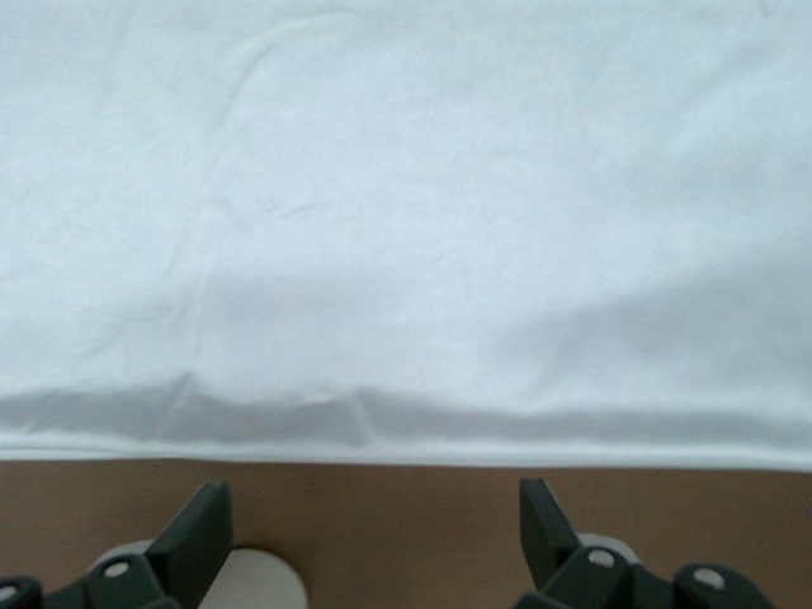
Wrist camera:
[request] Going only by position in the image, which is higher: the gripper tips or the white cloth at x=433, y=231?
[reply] The white cloth at x=433, y=231.
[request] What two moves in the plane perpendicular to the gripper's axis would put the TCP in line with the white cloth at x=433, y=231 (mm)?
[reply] Right: 28 mm, up: 90 mm.
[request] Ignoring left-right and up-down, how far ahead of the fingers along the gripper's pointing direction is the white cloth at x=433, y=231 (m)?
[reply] Roughly 0.161 m.
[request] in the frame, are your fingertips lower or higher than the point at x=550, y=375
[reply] Lower.
